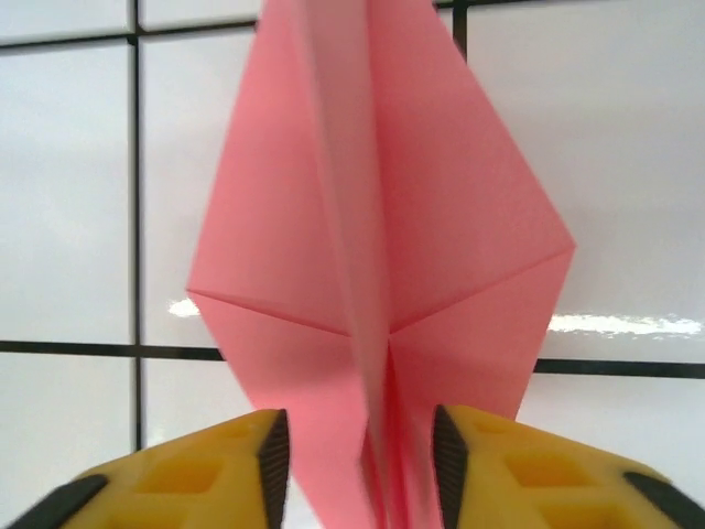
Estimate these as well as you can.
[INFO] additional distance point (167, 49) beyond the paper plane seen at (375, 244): 2.1 cm
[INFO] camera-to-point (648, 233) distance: 11.3 cm
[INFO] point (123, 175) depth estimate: 13.8 cm
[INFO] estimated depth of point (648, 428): 11.4 cm
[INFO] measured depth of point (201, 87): 13.3 cm
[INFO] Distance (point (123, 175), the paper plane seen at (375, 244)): 8.6 cm
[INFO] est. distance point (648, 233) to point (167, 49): 15.0 cm
